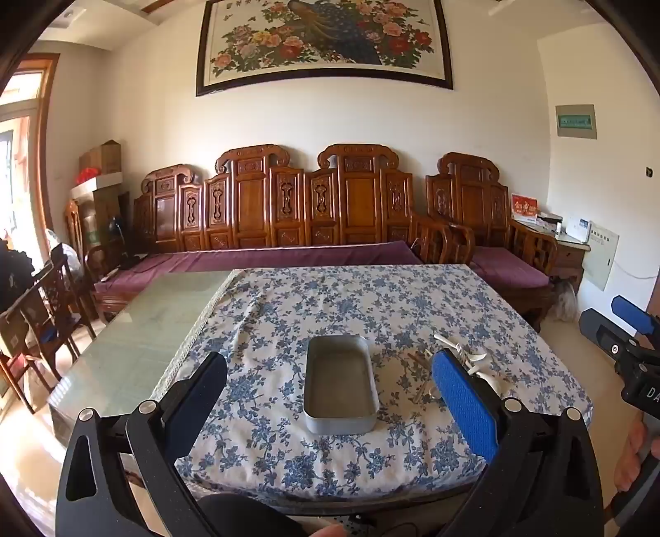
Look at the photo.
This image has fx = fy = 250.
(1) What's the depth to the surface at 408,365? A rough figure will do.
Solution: around 513 millimetres
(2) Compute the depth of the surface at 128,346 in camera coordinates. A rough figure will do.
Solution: around 538 millimetres
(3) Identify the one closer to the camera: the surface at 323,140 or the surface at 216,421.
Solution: the surface at 216,421
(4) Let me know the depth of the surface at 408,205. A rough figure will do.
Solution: around 1549 millimetres
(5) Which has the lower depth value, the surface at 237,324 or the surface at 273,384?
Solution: the surface at 273,384
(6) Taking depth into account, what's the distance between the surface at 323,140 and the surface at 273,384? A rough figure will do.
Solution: around 1508 millimetres
